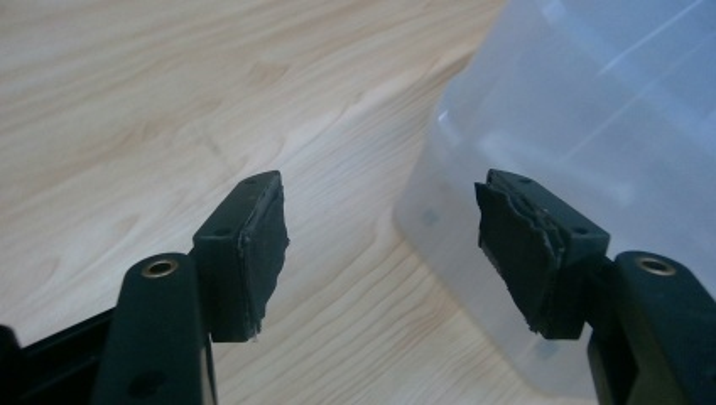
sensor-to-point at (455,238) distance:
27 cm
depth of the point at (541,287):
8 cm
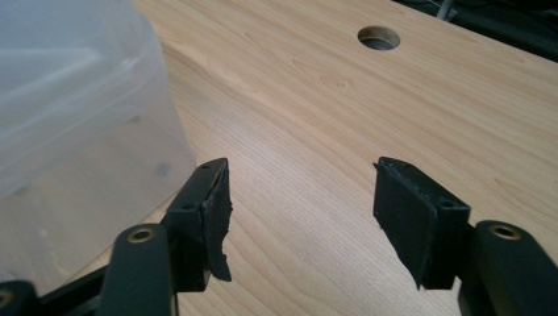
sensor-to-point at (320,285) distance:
18 cm
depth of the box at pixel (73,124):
13 cm
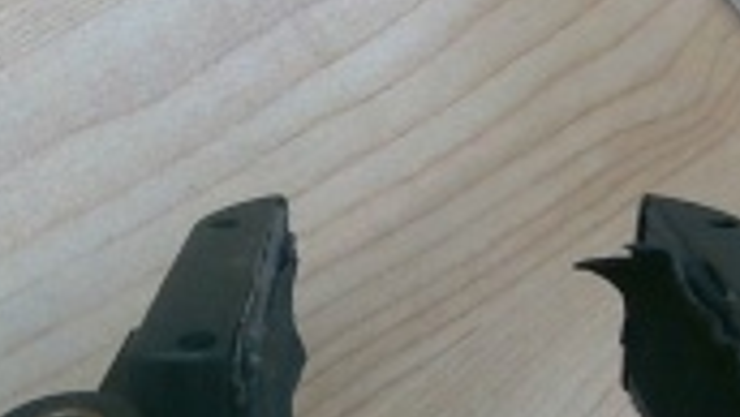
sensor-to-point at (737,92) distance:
19 cm
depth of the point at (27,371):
16 cm
